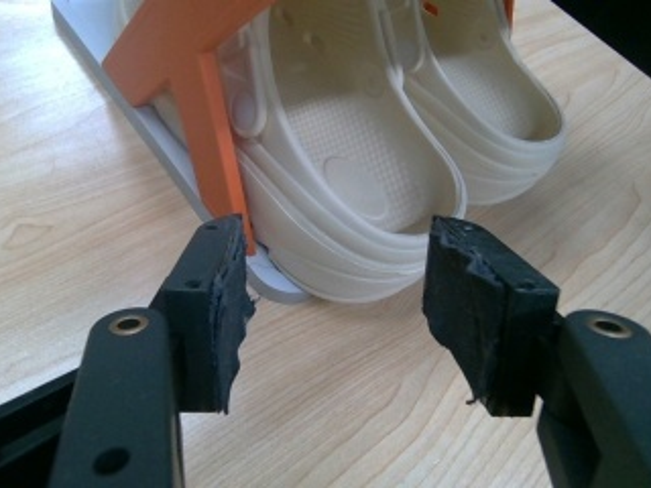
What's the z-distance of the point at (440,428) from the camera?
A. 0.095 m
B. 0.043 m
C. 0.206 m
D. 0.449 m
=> C
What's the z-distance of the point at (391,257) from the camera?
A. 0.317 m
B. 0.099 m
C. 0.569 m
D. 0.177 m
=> D
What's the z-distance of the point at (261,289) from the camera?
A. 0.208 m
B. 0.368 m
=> A
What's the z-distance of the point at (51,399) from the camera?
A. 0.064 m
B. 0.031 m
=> A
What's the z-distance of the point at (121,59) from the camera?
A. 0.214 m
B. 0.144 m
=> A
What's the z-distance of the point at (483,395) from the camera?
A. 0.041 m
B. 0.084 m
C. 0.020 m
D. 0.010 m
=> B
